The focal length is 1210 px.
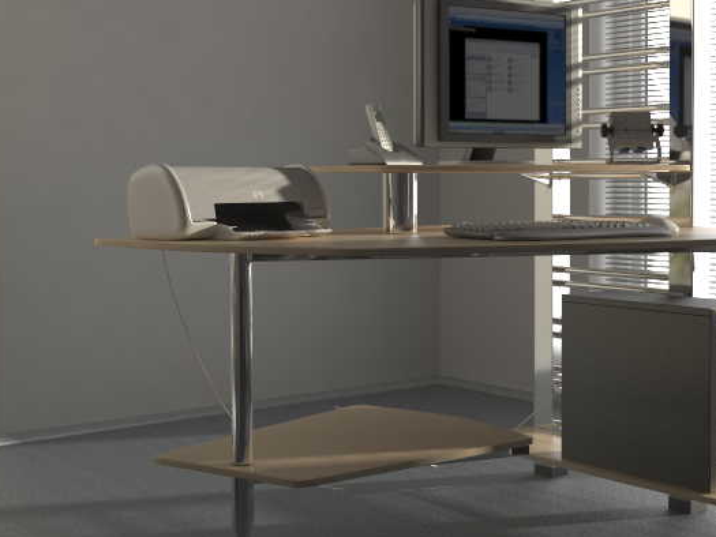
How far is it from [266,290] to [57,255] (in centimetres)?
86

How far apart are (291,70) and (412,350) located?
1.28 metres

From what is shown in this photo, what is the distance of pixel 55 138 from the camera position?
3.98 metres

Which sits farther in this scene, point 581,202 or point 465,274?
point 465,274

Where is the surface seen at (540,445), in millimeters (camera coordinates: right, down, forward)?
(491, 475, 3305)

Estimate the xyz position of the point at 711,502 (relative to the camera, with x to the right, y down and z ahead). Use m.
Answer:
(0.79, 0.52, 2.77)

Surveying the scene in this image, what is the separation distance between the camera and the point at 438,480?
11.4ft

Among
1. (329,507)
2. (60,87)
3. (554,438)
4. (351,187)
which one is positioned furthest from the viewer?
(351,187)

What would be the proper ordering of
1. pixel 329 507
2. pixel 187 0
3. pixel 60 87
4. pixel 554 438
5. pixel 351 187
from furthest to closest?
1. pixel 351 187
2. pixel 187 0
3. pixel 60 87
4. pixel 554 438
5. pixel 329 507

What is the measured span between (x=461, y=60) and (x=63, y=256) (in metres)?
1.72

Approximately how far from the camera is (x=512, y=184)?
4752 millimetres

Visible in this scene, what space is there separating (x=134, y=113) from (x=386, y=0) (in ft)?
4.08

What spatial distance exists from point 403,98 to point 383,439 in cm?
247

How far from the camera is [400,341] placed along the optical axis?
16.3ft

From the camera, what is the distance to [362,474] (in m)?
2.42

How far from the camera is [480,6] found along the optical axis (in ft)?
9.65

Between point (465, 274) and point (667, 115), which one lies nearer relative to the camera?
point (667, 115)

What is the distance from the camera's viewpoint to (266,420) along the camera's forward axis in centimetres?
432

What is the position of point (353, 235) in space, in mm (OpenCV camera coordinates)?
(-10, -75, 2706)

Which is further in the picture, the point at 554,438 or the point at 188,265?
the point at 188,265

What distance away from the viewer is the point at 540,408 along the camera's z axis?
3.52m

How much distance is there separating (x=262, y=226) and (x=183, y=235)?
251 millimetres

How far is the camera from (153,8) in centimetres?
419
